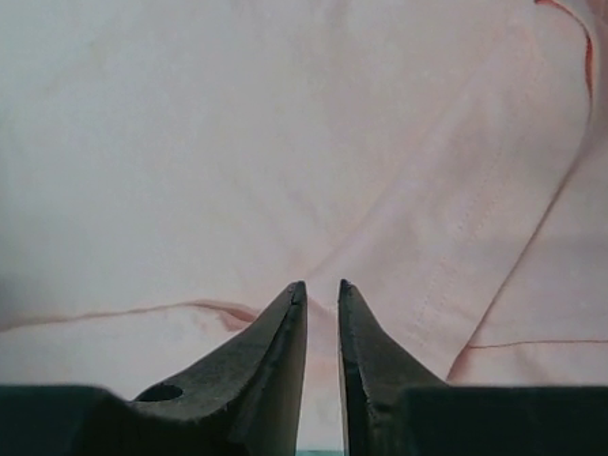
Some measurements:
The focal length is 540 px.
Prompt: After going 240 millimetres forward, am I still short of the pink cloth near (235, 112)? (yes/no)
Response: no

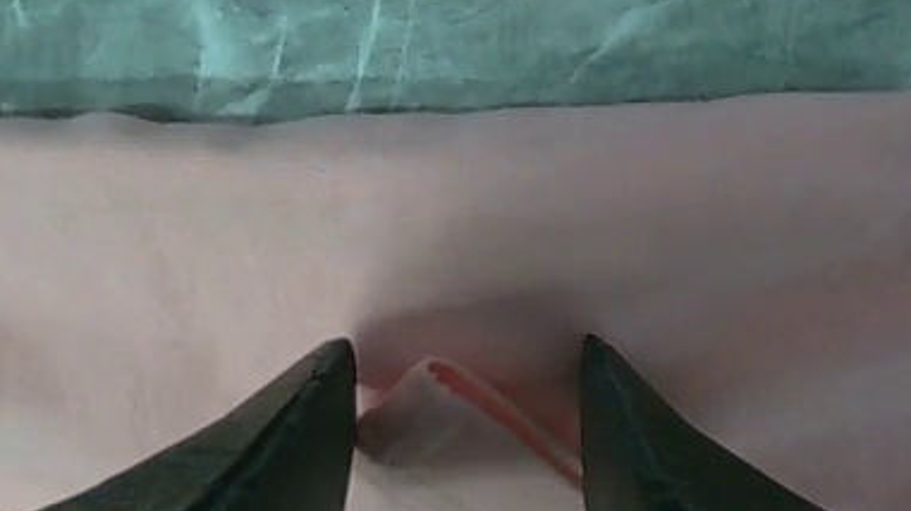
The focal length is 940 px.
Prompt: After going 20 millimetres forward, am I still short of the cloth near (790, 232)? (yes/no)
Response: no

